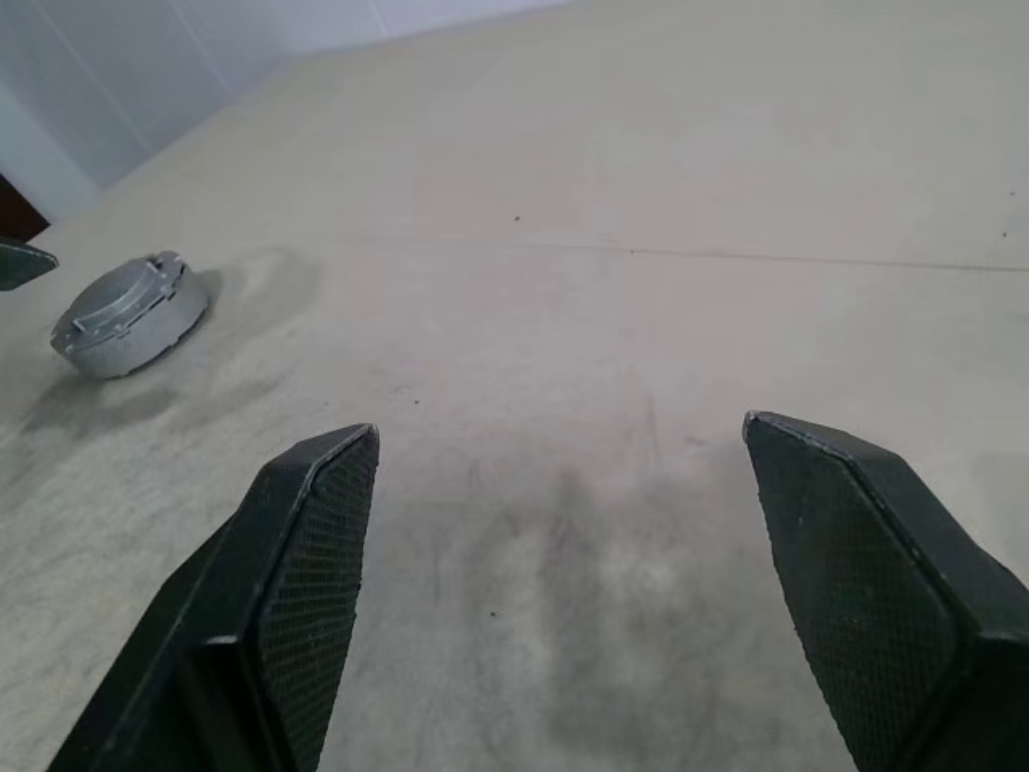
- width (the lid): 0.078 m.
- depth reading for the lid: 0.324 m.
